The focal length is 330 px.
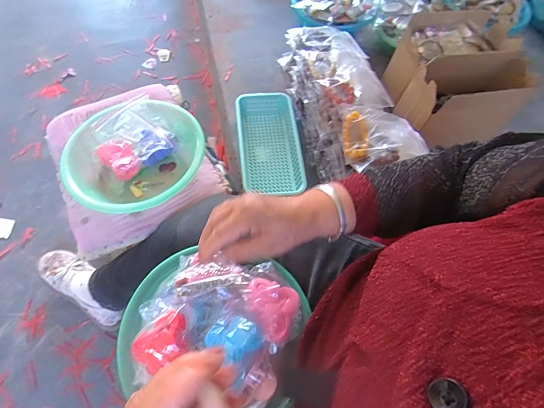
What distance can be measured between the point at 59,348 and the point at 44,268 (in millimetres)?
180

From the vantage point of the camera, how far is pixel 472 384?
0.682 ft

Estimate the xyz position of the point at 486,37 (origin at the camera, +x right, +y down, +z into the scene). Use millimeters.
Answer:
(444, -348, 713)

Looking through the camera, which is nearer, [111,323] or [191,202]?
[191,202]

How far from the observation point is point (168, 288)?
436 millimetres

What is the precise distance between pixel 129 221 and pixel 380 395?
46.7cm

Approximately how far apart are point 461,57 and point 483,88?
0.14m

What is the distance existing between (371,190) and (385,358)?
173 millimetres

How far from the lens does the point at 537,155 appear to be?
0.27 metres

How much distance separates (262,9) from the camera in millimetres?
987

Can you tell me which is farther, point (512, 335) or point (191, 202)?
point (191, 202)

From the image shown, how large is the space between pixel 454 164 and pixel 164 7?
4.289 feet

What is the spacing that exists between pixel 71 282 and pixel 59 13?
1.09 m

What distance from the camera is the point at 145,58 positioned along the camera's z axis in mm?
1119

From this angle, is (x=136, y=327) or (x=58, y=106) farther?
(x=58, y=106)

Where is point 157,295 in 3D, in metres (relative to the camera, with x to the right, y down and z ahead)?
(-0.152, 0.121, 0.427)

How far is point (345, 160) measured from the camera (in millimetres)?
623

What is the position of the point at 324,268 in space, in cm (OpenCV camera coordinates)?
(7.2, 9.0, 46.6)

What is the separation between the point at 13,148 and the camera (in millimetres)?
908

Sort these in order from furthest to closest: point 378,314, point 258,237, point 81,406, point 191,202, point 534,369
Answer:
point 81,406, point 191,202, point 258,237, point 378,314, point 534,369

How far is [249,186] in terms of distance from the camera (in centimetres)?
71.5

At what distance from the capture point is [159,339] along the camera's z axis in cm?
37.7

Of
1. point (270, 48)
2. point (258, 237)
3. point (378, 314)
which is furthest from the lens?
point (270, 48)
